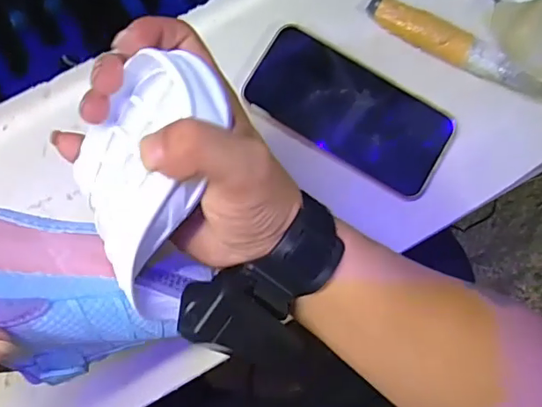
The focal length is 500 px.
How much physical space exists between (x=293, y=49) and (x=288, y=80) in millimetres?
26

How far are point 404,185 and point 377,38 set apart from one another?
12.8 cm

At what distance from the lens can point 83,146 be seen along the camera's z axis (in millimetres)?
285

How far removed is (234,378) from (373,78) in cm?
39.0

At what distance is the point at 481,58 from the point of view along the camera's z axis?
395mm

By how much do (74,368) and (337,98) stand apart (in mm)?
275

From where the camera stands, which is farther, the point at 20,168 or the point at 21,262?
the point at 20,168

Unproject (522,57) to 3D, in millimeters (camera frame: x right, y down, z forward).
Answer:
(210, -122, 408)

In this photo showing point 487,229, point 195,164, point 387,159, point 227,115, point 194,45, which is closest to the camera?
point 195,164

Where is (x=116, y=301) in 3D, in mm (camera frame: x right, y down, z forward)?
(-80, 51, 267)

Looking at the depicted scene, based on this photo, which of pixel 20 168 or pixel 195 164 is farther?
pixel 20 168

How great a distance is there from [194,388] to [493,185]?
1.355 ft

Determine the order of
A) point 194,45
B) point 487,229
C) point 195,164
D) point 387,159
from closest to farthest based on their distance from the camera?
point 195,164
point 194,45
point 387,159
point 487,229

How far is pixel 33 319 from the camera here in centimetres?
24.3

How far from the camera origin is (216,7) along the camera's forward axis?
1.405 feet

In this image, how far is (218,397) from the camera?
23.77 inches

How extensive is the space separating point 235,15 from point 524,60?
9.66 inches

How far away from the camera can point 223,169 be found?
0.717 ft

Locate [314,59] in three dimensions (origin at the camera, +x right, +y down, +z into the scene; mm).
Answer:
(37, -121, 416)

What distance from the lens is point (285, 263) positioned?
258 mm

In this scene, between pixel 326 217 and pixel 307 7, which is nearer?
pixel 326 217

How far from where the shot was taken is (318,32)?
418 millimetres

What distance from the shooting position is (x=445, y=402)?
28.7 centimetres
